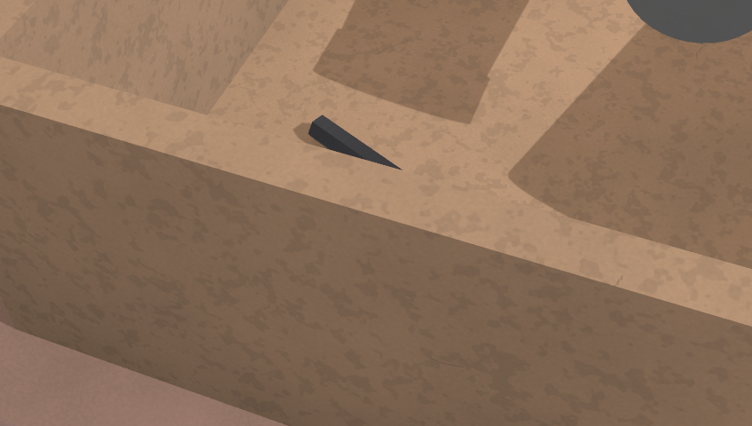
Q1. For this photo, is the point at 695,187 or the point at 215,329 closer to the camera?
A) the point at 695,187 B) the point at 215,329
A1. B

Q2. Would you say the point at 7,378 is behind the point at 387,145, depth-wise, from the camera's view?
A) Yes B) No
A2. B

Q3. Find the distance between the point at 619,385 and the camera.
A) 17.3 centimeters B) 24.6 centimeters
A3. A

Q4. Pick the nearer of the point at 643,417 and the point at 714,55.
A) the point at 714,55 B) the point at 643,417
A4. B

